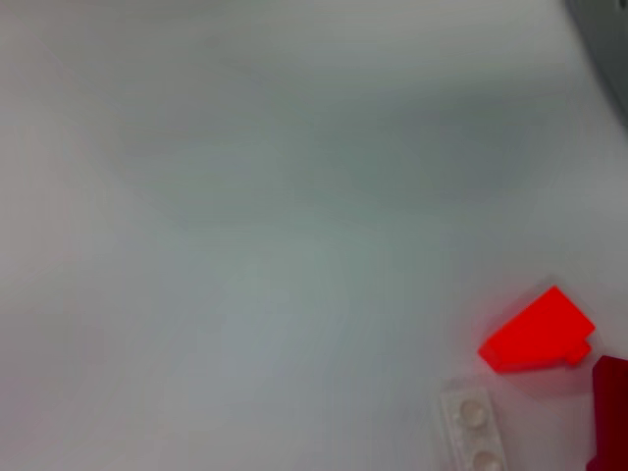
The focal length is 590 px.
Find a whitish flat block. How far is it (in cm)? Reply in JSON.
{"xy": [473, 432], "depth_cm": 19.9}
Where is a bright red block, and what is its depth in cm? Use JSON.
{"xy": [538, 331], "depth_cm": 20.7}
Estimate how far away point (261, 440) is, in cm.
20.6
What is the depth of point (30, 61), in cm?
28.1
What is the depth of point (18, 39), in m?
0.287
